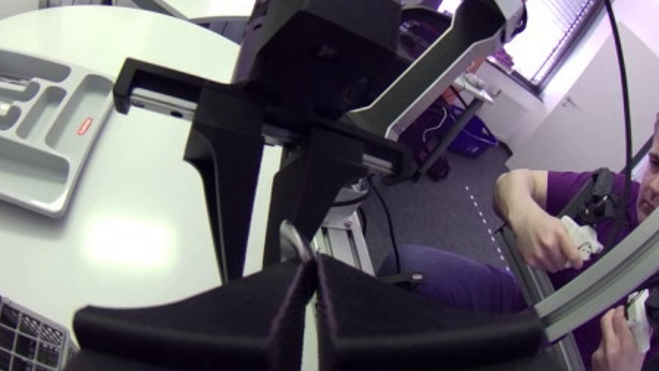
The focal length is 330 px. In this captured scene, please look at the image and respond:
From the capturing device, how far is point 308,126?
0.156 metres

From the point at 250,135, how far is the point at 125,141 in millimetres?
407

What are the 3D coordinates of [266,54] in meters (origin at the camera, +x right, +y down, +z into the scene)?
(-0.026, -0.055, 0.130)

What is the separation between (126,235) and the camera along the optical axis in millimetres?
349

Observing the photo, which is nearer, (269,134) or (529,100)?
(269,134)

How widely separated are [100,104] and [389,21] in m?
0.528

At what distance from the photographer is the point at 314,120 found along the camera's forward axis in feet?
0.507

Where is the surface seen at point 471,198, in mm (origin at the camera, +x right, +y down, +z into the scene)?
(1060, 103, 2318)

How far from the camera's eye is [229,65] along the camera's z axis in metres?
0.700

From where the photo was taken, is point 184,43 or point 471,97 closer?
point 184,43

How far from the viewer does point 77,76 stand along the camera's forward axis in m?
0.406

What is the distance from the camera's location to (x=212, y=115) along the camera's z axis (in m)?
0.129

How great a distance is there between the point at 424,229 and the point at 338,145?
175.8cm

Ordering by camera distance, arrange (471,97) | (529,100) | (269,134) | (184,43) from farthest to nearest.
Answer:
(529,100) → (471,97) → (184,43) → (269,134)

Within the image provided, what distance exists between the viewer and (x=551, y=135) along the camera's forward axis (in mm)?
2775

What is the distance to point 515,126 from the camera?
317.6cm

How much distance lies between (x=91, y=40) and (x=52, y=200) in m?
0.438

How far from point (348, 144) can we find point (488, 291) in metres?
0.864

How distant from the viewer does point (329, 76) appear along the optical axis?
0.137 metres

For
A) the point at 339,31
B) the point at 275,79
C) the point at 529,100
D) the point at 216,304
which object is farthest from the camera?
the point at 529,100

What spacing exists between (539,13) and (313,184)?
347.1 centimetres

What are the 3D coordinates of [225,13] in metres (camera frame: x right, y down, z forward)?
(-0.321, -0.534, 0.900)

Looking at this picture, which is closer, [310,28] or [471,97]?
[310,28]
